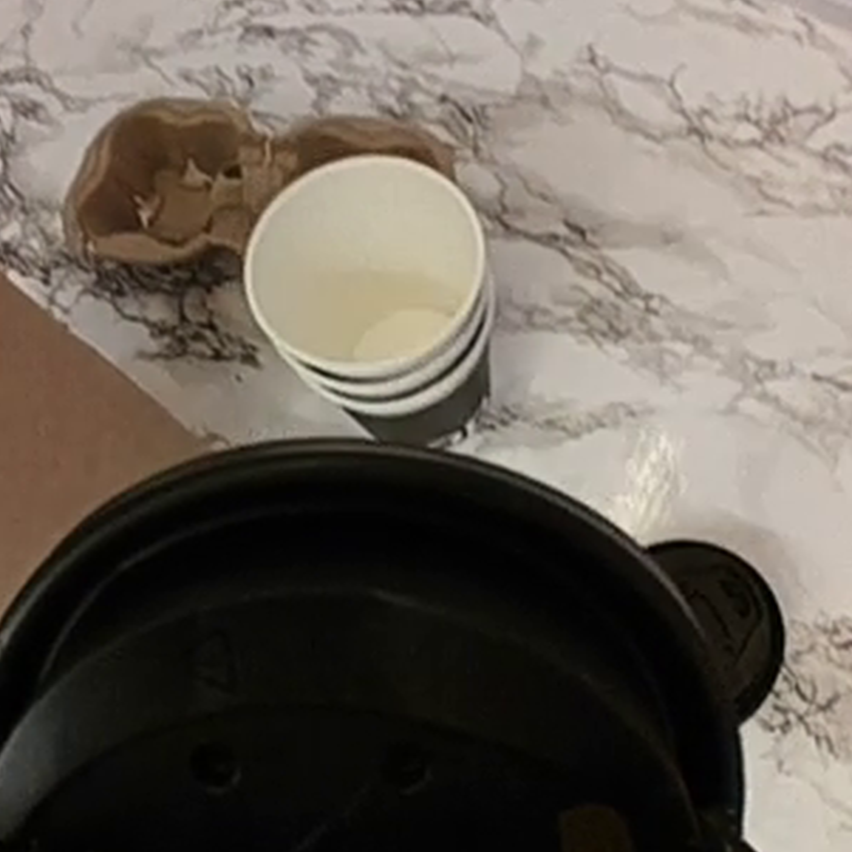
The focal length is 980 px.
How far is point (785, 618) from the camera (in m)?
0.406
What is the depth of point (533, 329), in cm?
48.2
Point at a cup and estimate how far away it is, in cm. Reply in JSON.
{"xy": [366, 261], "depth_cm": 41.4}
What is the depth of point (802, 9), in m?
0.518
